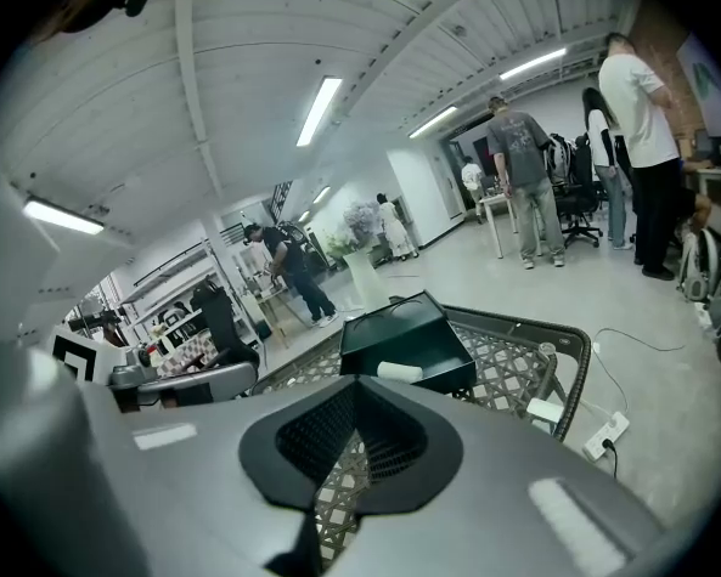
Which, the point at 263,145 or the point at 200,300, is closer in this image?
the point at 200,300

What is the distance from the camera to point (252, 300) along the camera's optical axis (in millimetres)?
3171

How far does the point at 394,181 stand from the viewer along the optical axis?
3637 mm

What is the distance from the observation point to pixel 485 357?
29.6 centimetres

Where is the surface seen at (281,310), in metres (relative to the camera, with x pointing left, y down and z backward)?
(1.180, 0.326, -2.600)

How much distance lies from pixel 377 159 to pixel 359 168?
631 millimetres

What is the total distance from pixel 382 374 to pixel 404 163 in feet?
15.049

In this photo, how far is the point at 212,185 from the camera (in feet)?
8.076

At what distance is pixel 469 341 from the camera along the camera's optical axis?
1.162 feet

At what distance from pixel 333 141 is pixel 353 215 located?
3518 millimetres

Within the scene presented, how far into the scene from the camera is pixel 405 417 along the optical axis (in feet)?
0.223

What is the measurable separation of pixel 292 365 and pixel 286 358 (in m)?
1.780

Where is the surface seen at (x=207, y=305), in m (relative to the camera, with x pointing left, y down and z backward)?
(1.270, 0.140, -1.256)

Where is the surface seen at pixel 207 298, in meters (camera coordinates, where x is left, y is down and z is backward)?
(1.222, 0.076, -1.212)

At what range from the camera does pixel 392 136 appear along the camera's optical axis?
3495 mm

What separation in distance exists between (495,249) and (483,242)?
0.530 m

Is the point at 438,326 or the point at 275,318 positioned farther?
the point at 275,318

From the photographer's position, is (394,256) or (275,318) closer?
(275,318)

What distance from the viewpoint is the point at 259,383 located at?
519 millimetres

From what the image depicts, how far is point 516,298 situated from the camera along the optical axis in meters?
1.249

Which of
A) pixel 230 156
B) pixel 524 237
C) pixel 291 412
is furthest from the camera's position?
pixel 230 156

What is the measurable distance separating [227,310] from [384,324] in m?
1.291

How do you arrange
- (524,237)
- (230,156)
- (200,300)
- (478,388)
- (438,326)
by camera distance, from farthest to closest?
(230,156), (524,237), (200,300), (438,326), (478,388)
